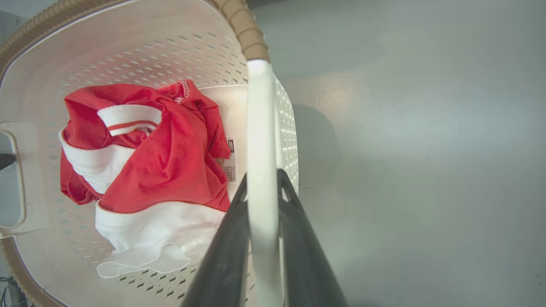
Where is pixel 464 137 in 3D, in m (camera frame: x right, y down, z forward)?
(0.261, -0.044, 0.278)

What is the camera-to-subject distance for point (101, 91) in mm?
170

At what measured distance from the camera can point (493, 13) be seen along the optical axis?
0.815ft

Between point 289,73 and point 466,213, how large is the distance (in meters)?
0.34

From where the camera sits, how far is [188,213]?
0.22 metres

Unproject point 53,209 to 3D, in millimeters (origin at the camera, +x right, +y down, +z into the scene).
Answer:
(-241, 44, 220)

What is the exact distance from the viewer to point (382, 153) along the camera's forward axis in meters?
0.32

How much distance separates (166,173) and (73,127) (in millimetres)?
86

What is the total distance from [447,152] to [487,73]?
111mm

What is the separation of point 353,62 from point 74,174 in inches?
15.18

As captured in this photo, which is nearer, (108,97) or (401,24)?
(108,97)

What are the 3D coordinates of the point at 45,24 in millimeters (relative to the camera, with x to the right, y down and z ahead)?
(-174, -112, 147)

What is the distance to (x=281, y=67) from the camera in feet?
1.16

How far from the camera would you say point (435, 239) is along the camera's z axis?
0.30m

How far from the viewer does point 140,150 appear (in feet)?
0.56

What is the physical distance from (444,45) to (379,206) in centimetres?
24.1

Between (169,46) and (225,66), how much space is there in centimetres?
4.9

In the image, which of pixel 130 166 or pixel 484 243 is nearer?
pixel 130 166

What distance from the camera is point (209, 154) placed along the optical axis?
21.9 cm

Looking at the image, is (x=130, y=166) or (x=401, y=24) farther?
(x=401, y=24)

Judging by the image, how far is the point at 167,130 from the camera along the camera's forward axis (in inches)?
6.97
